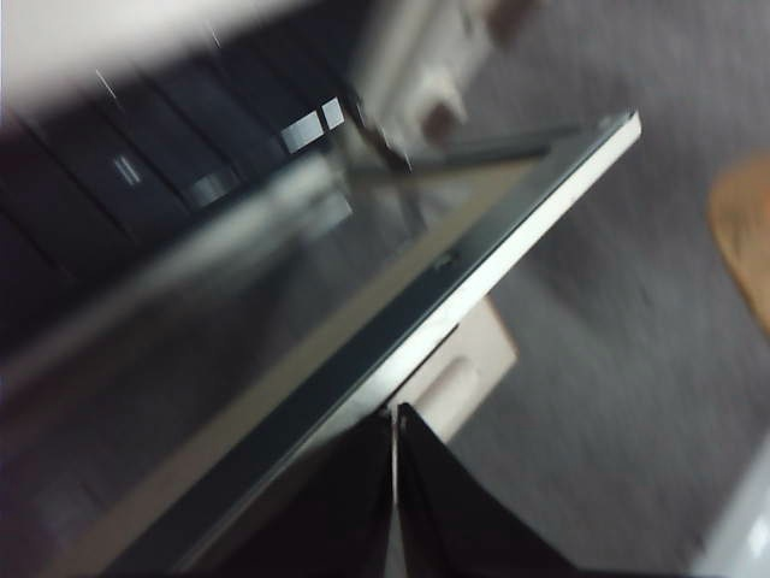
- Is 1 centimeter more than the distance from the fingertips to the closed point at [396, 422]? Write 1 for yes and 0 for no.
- 0
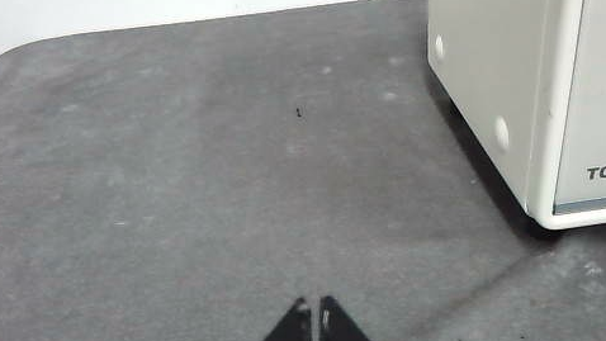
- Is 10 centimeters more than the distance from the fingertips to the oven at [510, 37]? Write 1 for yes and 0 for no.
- 0
